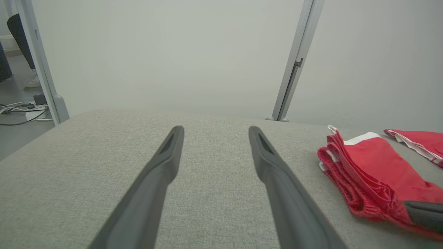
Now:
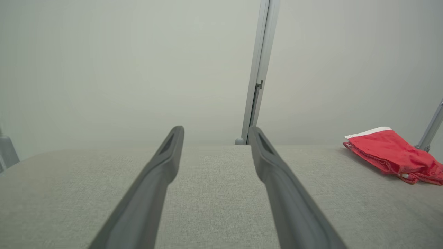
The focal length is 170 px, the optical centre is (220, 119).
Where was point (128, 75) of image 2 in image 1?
[169, 44]
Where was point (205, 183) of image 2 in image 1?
[244, 145]
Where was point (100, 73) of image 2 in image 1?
[145, 41]
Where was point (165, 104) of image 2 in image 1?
[202, 76]
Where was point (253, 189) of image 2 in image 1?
[290, 156]
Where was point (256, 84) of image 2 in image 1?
[296, 62]
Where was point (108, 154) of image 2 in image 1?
[155, 113]
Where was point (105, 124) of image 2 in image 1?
[145, 91]
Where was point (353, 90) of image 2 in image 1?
[401, 77]
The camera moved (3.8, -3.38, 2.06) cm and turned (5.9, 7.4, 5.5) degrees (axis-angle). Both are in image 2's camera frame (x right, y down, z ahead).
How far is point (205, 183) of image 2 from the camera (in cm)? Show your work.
In image 1: (244, 145)
Lens distortion: small
Without the rotation = (244, 145) rotated by (-5.9, -7.4, -5.5) degrees = (225, 161)
Parallax in y = 161 - 183 = -22 px
Pixels from centre = 161 - 119 = 42 px
Depth = (focal length × move down - pixels from centre × move ahead) / parallax = (170 × (-3.38) - 42 × 2.06) / (-22) = (-574.6 - 86.52) / (-22) = -661.12 / (-22) = 30.1 cm
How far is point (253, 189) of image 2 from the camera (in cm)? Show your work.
In image 1: (290, 156)
Lens distortion: small
Without the rotation = (290, 156) rotated by (-5.9, -7.4, -5.5) degrees = (271, 167)
Parallax in y = 167 - 189 = -22 px
Pixels from centre = 167 - 119 = 48 px
Depth = (focal length × move down - pixels from centre × move ahead) / parallax = (170 × (-3.38) - 48 × 2.06) / (-22) = (-574.6 - 98.88) / (-22) = -673.48 / (-22) = 30.6 cm
